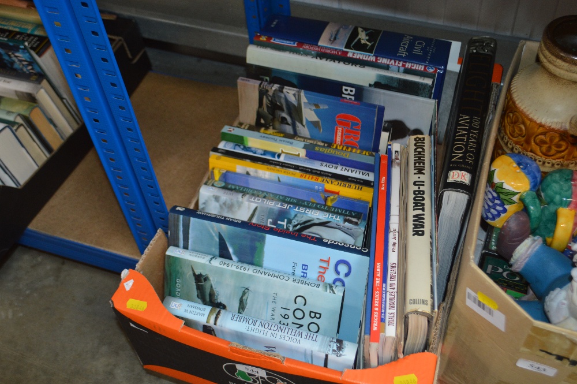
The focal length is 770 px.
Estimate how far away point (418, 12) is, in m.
1.230
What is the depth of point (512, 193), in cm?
86.7
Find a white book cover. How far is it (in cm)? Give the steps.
Location: (265, 334)
Opposite edges: (165, 306), (353, 360)
Span in pixels = sqrt((353 - 165)^2 + (360 - 306)^2) = 196 px
Actual span ≈ 22.9 cm
Distance from the camera = focal length * actual span / span in pixels = 770 * 22.9 / 196 = 90.0 cm
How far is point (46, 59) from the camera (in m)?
1.182
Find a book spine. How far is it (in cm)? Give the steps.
Location: (379, 258)
Opposite edges: (374, 365), (384, 154)
Span in pixels = sqrt((384 - 374)^2 + (365 - 154)^2) = 211 px
Actual span ≈ 24.7 cm
Distance from the camera = focal length * actual span / span in pixels = 770 * 24.7 / 211 = 90.1 cm
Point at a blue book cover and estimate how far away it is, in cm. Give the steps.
Location: (277, 254)
Opposite edges: (168, 215), (366, 287)
Span in pixels = sqrt((366 - 168)^2 + (287 - 215)^2) = 211 px
Actual span ≈ 25.4 cm
Distance from the camera = focal length * actual span / span in pixels = 770 * 25.4 / 211 = 92.7 cm
